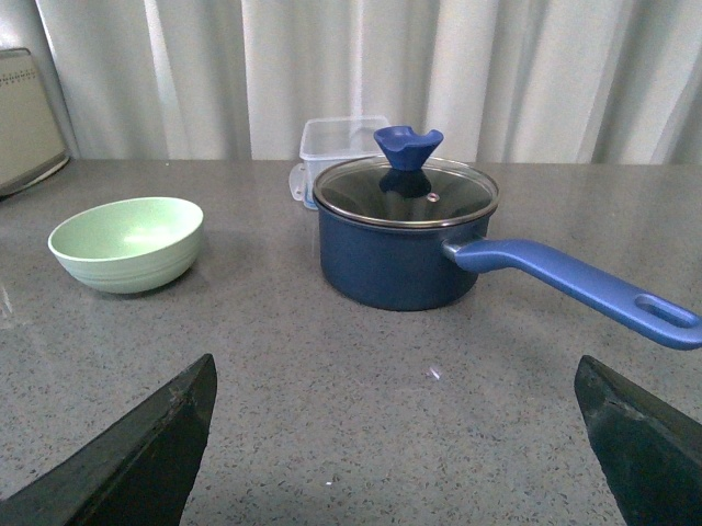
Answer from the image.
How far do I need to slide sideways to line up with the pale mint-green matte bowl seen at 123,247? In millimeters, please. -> Left: 252 mm.
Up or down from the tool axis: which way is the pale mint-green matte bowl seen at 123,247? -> Down.
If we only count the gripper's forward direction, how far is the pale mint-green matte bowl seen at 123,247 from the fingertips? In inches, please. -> 13.2 in.
